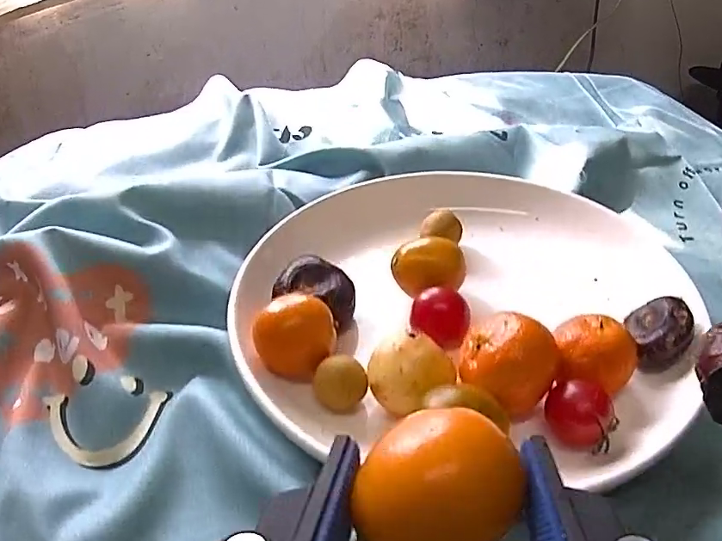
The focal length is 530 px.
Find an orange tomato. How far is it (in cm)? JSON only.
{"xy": [434, 500], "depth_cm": 9.6}
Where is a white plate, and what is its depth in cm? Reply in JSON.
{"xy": [644, 457], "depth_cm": 19.4}
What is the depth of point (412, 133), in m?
0.49
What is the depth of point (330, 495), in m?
0.10
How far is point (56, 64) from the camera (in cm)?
73.7
